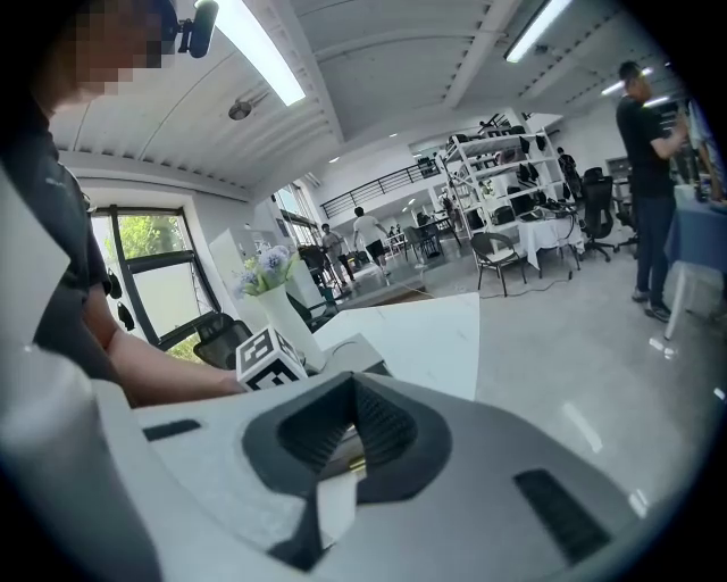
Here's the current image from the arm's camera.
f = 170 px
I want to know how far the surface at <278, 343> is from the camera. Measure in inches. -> The camera is 8.0 inches from the surface at <278, 343>.
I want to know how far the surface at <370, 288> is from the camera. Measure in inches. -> The camera is 123.4 inches from the surface at <370, 288>.
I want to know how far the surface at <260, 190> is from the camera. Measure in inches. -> The camera is 100.0 inches from the surface at <260, 190>.
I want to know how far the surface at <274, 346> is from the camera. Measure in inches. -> The camera is 7.8 inches from the surface at <274, 346>.
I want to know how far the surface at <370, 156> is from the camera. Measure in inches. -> The camera is 141.3 inches from the surface at <370, 156>.
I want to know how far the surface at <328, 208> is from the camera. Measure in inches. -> The camera is 161.3 inches from the surface at <328, 208>.
